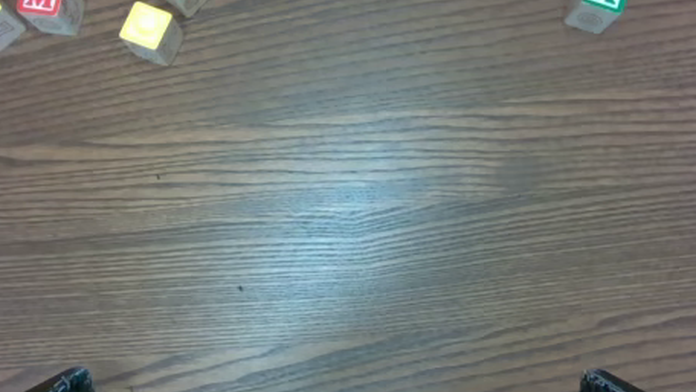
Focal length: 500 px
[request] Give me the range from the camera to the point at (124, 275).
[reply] ~35.0 centimeters
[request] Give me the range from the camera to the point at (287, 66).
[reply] ~37.9 centimeters
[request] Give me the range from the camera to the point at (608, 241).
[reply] ~35.9 centimeters
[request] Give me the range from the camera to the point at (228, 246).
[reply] ~35.5 centimeters
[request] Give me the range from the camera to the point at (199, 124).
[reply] ~37.1 centimeters
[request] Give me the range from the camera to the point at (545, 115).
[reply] ~37.5 centimeters
